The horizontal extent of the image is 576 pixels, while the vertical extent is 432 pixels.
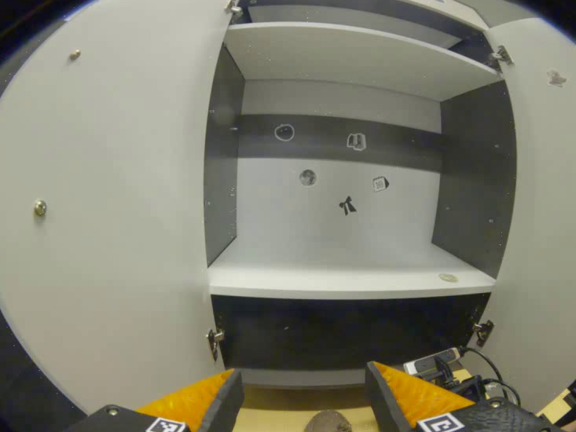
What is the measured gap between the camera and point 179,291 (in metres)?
0.234

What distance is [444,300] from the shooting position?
437 mm

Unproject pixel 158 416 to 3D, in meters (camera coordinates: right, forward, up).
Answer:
(-0.058, 0.062, -0.093)

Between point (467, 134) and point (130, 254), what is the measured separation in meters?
0.631

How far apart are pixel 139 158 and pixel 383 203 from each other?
1.761 ft

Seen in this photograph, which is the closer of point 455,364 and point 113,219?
point 113,219

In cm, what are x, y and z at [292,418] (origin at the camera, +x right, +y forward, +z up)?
(0.4, 31.1, -40.8)

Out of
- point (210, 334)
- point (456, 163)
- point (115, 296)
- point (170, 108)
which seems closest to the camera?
point (115, 296)

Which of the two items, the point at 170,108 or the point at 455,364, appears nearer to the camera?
the point at 170,108

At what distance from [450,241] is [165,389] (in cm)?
59.1

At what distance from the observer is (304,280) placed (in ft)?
1.050

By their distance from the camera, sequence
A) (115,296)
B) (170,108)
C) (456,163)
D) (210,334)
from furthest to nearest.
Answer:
1. (456,163)
2. (210,334)
3. (170,108)
4. (115,296)

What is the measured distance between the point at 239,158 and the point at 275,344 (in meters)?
0.456

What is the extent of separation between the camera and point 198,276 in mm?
286

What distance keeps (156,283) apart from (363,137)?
54.1cm

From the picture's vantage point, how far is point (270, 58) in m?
0.419

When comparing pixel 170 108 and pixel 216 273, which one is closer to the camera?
pixel 170 108

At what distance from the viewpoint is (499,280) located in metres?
0.294

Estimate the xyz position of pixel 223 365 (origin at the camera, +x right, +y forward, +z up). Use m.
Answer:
(-0.114, 0.344, -0.282)

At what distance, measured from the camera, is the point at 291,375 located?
1.081ft

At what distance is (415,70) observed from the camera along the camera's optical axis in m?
0.400

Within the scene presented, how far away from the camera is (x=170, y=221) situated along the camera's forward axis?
22.3 cm

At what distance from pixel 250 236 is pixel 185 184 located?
350 millimetres
